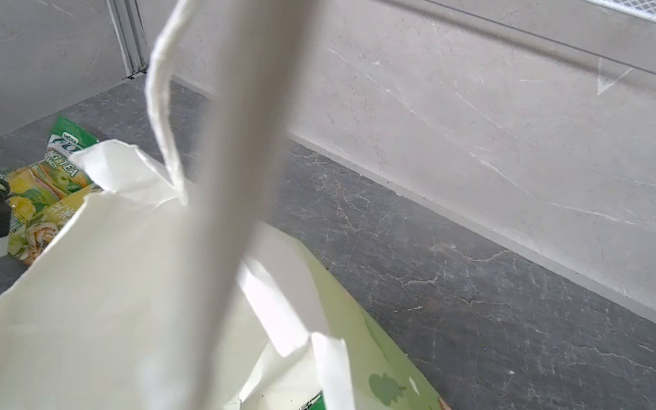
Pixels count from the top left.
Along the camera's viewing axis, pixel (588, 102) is 40.4cm out.
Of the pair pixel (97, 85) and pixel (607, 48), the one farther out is pixel (97, 85).
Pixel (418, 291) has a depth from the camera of 44.3cm.
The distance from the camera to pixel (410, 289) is 44.5cm.
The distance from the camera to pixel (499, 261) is 48.0cm.
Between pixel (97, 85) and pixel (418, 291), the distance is 69.3cm.
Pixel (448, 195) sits 55.7cm from the camera.
